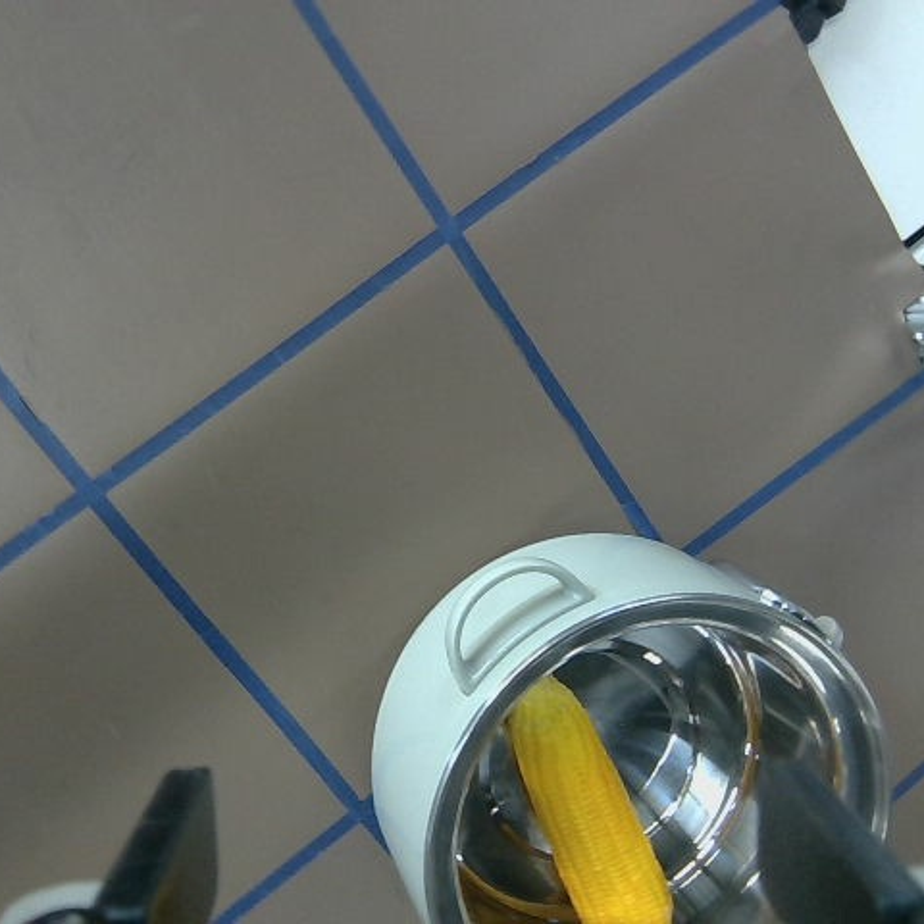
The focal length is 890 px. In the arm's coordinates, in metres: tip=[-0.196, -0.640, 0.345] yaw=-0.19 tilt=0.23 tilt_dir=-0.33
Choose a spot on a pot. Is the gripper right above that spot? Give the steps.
Pot: at (701, 674)
Spot straight below the gripper: (293, 488)
Gap right in the picture ≈ 0.221 m
Gap up in the picture ≈ -0.109 m
Picture right, in the arm's axes = (cos(yaw), sin(yaw)) = (cos(-0.19), sin(-0.19)) = (0.982, -0.189)
Picture up, in the arm's axes = (-sin(yaw), cos(yaw)) = (0.189, 0.982)
Move = gap right × picture right + gap up × picture up = 0.221 × (0.982, -0.189) + (-0.109) × (0.189, 0.982) = (0.196, -0.149) m
Goal = tip + move = (-0.196, -0.640) + (0.196, -0.149) = (0.000, -0.789) m
Length of the move = √(0.196² + (-0.149)²) = 0.246 m
Lined up (within 0.02 m)? 0.246 ≥ 0.02, so no
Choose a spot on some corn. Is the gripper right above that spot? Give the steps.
Corn: at (607, 865)
Spot straight below the gripper: (293, 488)
Gap right in the picture ≈ 0.148 m
Gap up in the picture ≈ -0.192 m
Picture right, in the arm's axes = (cos(yaw), sin(yaw)) = (cos(-0.19), sin(-0.19)) = (0.982, -0.189)
Picture up, in the arm's axes = (-sin(yaw), cos(yaw)) = (0.189, 0.982)
Move = gap right × picture right + gap up × picture up = 0.148 × (0.982, -0.189) + (-0.192) × (0.189, 0.982) = (0.109, -0.217) m
Goal = tip + move = (-0.196, -0.640) + (0.109, -0.217) = (-0.087, -0.857) m
Length of the move = √(0.109² + (-0.217)²) = 0.243 m
Lined up (within 0.02 m)? 0.243 ≥ 0.02, so no
